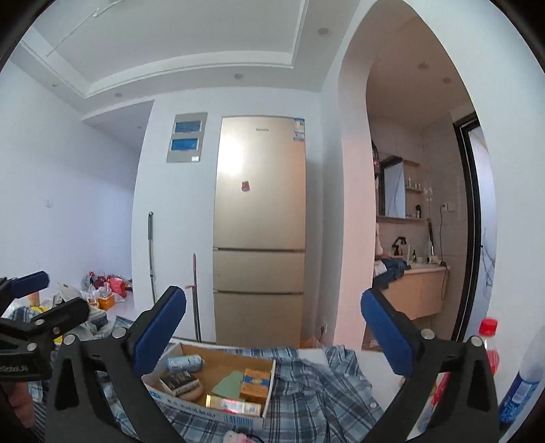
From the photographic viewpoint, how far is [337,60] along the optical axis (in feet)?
3.858

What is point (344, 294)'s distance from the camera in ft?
4.085

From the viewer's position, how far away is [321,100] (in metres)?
1.659

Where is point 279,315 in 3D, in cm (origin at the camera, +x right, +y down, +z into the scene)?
(4.3, 50.6, 114.0)

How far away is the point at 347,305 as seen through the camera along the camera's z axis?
1244 millimetres

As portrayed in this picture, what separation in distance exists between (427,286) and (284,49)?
231.1cm

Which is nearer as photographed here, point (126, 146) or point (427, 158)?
point (427, 158)

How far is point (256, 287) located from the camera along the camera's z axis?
1.147m

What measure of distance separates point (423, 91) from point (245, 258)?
200.6 centimetres

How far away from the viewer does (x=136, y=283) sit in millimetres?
1599

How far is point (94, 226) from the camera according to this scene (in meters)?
2.226

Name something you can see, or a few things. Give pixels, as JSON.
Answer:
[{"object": "open cardboard box", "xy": [191, 406]}, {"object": "blue bottle", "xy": [521, 392]}, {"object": "red-capped bottle", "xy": [489, 341]}]

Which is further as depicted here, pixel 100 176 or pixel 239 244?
pixel 100 176

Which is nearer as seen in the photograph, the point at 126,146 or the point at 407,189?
the point at 407,189

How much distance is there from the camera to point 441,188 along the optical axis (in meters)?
1.538

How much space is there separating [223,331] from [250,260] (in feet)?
1.566

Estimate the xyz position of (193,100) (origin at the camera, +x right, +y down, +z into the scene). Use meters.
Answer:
(-0.766, -1.253, 1.678)

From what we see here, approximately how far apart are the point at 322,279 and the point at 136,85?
2599 millimetres
